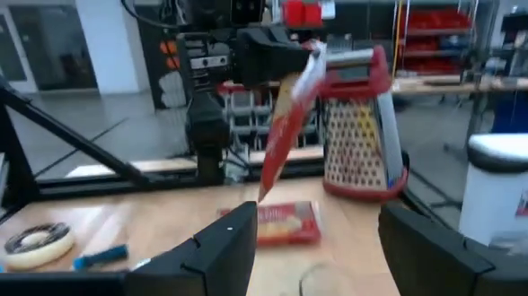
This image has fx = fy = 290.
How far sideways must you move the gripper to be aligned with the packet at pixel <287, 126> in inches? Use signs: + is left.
0.5
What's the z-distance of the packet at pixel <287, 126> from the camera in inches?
9.6
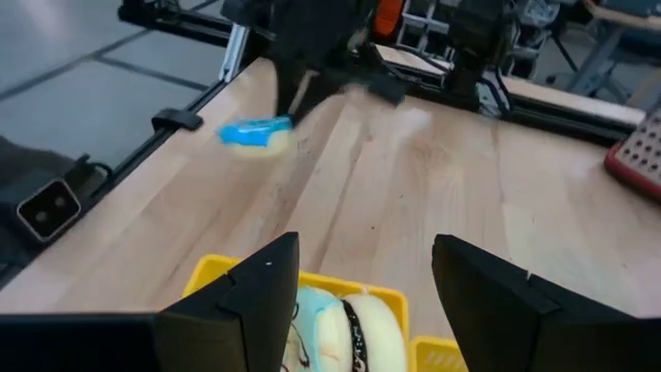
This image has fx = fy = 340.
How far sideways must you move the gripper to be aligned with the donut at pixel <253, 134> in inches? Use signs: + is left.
3.7
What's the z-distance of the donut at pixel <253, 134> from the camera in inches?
13.7
